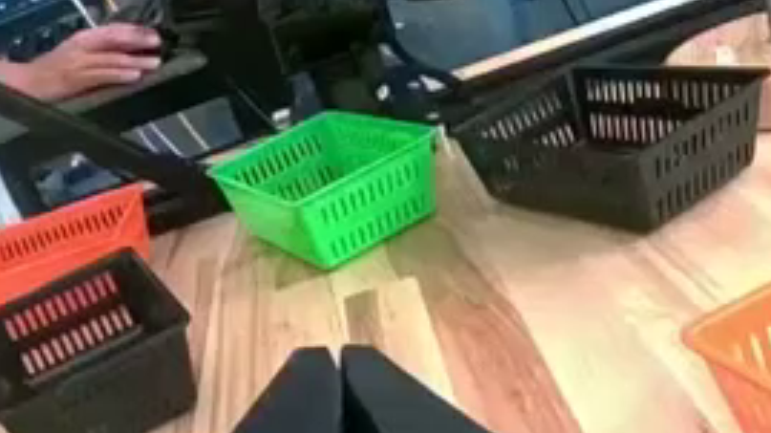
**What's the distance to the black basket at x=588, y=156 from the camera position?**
~502 millimeters

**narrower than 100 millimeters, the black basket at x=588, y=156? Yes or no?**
No

